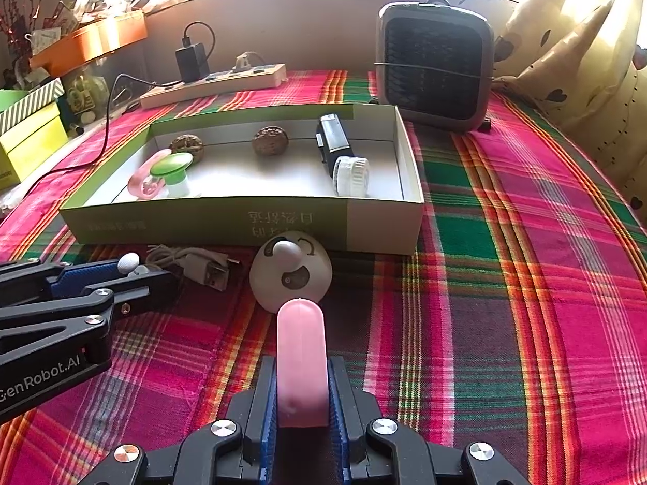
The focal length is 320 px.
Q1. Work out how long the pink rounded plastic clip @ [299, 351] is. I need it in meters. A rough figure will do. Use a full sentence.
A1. The estimated length of the pink rounded plastic clip @ [299, 351] is 0.05m.

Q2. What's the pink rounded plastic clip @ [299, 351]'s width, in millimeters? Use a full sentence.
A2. The estimated width of the pink rounded plastic clip @ [299, 351] is 17mm.

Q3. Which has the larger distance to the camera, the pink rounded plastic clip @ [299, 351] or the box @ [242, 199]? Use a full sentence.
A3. Of the pair the pink rounded plastic clip @ [299, 351] and the box @ [242, 199], the one farther out is the box.

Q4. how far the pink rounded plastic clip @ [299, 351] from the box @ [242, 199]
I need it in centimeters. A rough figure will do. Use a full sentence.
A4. The distance from the pink rounded plastic clip @ [299, 351] to the box @ [242, 199] is 8cm.

